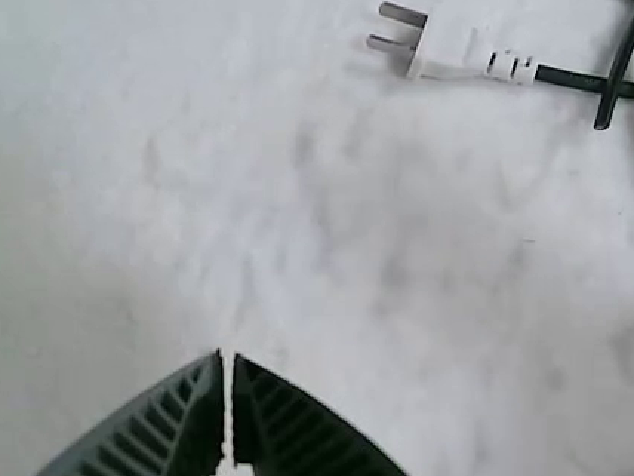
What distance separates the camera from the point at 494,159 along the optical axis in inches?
8.19

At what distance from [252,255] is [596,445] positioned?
10.6cm

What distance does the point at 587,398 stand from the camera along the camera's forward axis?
18.4 centimetres

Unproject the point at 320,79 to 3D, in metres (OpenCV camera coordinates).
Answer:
(0.001, -0.052, 0.221)

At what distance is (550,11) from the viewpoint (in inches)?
8.82

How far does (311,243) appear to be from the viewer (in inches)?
7.97

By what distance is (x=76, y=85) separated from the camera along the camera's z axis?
0.744 ft

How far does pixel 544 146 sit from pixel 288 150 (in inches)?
3.05

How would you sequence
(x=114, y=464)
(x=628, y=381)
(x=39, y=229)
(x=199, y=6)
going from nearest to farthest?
1. (x=114, y=464)
2. (x=628, y=381)
3. (x=39, y=229)
4. (x=199, y=6)

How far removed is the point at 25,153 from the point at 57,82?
28 millimetres

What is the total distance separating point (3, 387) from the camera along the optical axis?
7.60 inches

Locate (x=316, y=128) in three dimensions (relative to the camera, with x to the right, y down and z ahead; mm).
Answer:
(0, -35, 215)

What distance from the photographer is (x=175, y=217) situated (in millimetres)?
208

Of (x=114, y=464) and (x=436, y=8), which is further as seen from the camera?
(x=436, y=8)

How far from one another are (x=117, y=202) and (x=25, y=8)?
88mm

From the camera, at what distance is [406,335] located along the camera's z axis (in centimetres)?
19.2

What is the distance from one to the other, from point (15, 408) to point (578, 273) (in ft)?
0.55

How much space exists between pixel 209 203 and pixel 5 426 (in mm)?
89

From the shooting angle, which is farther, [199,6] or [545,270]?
[199,6]

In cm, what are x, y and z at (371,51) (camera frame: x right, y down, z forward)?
(1.8, -6.1, 22.4)

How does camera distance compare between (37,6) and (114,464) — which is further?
(37,6)

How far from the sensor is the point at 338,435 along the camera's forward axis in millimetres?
104

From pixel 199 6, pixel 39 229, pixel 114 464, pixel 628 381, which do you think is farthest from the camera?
pixel 199 6
